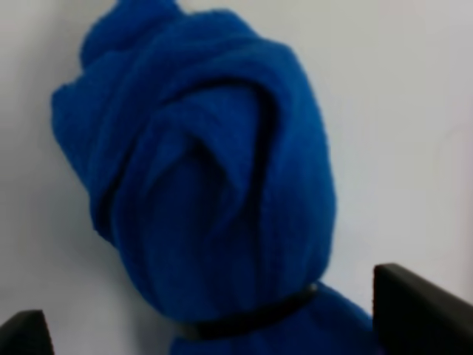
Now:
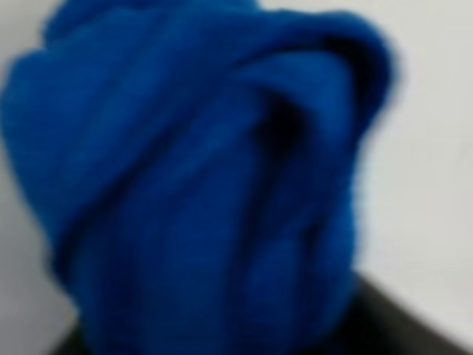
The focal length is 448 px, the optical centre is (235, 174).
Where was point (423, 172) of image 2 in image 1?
[395, 150]
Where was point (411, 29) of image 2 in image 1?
[397, 33]
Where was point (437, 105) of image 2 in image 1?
[412, 97]
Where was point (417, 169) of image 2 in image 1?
[391, 147]
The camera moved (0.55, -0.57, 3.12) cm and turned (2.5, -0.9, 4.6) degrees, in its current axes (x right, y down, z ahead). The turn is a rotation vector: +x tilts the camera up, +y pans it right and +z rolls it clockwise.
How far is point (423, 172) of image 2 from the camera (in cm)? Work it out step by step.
Same point in image 1: (395, 150)
Lens distortion: small
Corrected for the turn = (395, 150) rotated by (-2.5, 0.9, -4.6) degrees = (401, 156)
Shift in x = 401 - 423 = -22 px
Pixels from centre = 401 - 235 = 166 px
Depth = (focal length · move right - pixels from centre · move ahead) / shift = (448 · 0.55 - 166 · 3.12) / (-22) = (246.4 - 517.92) / (-22) = -271.52 / (-22) = 12.3 cm
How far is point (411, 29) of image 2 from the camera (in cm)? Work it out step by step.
Same point in image 1: (397, 33)
Lens distortion: small
Corrected for the turn = (397, 33) rotated by (-2.5, 0.9, -4.6) degrees = (392, 41)
Shift in x = 392 - 411 = -19 px
Pixels from centre = 392 - 235 = 157 px
Depth = (focal length · move right - pixels from centre · move ahead) / shift = (448 · 0.55 - 157 · 3.12) / (-19) = (246.4 - 489.84) / (-19) = -243.44 / (-19) = 12.8 cm
